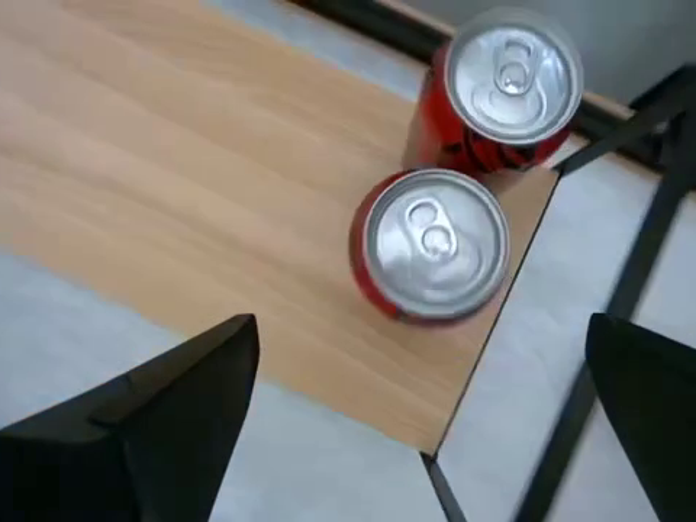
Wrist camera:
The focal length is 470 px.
true distance point 293,441 to point 116,393	0.29 metres
point 370,469 observed depth	0.33 metres
viewer distance to point 293,441	0.34 metres
range to point 653,122	0.32 metres
estimated depth of point 270,471	0.34 metres
camera depth of point 595,141	0.34 metres
point 116,393 camera range	0.07 metres
